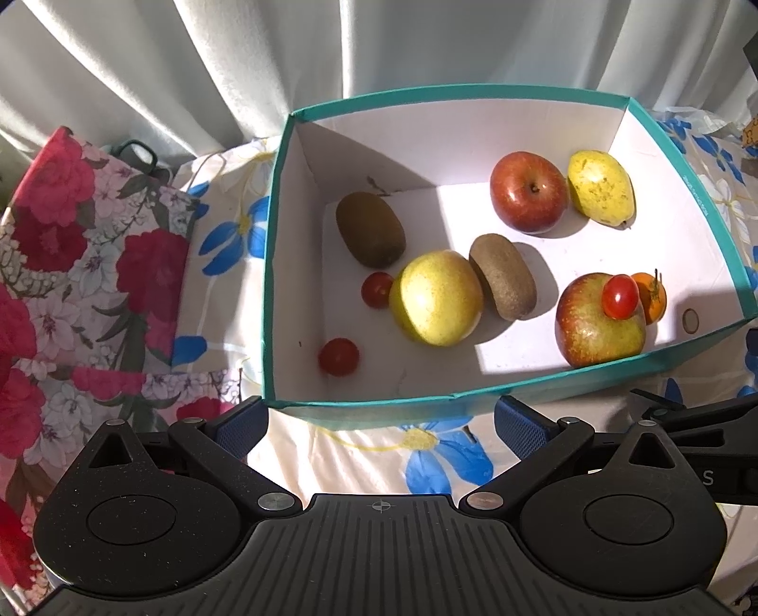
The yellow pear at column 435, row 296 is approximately 6 cm in width.
